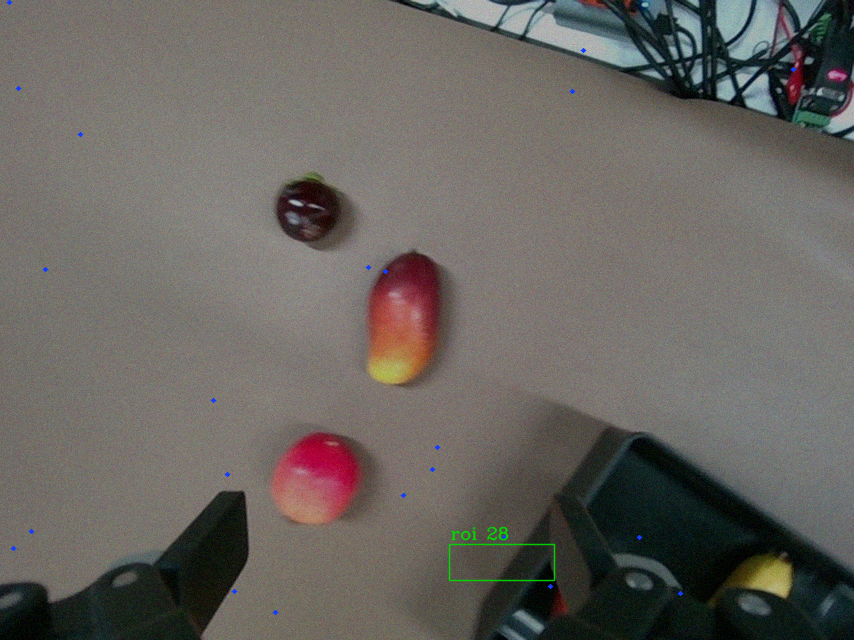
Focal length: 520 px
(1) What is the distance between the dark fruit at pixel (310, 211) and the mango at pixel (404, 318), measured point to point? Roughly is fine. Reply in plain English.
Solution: About 13 centimeters, straight-line.
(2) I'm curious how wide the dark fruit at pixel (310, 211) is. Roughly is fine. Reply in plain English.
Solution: Best guess: 6 centimeters.
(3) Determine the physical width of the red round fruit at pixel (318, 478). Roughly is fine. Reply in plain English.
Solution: 8 centimeters or so.
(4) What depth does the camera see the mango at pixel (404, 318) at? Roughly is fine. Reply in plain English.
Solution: About 45 centimeters.
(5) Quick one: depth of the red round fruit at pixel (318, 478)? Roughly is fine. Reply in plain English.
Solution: 45 centimeters from the camera.
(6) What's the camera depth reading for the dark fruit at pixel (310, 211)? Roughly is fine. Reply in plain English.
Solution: Close to 48 centimeters.
